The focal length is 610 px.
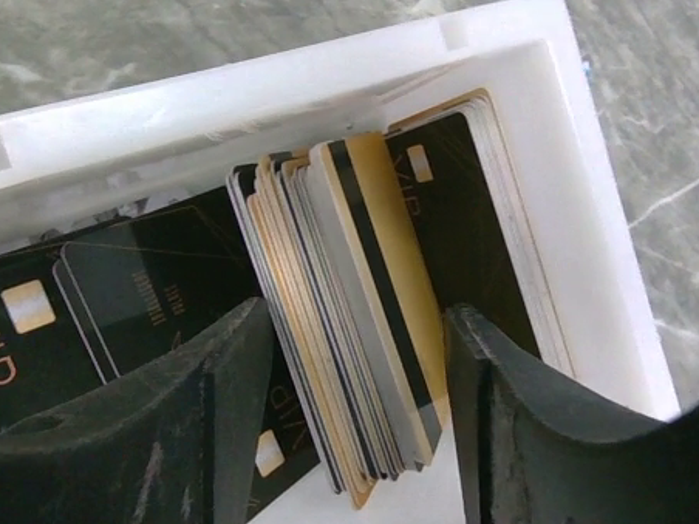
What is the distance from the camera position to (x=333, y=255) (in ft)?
0.501

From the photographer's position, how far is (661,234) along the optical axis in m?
0.267

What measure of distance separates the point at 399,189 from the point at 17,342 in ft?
0.337

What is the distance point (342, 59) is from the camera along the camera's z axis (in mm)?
113

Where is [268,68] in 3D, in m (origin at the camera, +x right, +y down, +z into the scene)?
(-0.014, -0.034, 0.107)

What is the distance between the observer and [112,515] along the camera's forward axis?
0.064m

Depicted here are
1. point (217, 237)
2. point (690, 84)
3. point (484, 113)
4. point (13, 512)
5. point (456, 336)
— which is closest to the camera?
point (13, 512)

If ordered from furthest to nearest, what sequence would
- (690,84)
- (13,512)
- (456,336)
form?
(690,84), (456,336), (13,512)

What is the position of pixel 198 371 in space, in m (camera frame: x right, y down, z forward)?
(-0.024, 0.018, 0.101)

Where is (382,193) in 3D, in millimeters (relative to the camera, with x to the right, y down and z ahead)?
(9, -18, 161)

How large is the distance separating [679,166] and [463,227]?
17.0 centimetres

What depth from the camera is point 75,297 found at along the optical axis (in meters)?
0.153

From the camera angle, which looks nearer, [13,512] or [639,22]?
[13,512]

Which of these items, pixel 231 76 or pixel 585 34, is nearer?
pixel 231 76

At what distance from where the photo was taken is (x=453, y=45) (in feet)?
0.408

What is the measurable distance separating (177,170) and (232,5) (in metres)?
0.059

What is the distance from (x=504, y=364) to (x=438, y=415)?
6.6 centimetres

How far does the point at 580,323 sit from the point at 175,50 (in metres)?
0.136

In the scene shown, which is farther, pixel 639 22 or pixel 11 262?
pixel 639 22

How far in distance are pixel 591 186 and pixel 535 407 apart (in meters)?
0.081

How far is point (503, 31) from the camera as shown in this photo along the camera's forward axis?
0.422 feet

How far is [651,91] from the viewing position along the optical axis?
0.871 feet

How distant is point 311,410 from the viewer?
15.7cm
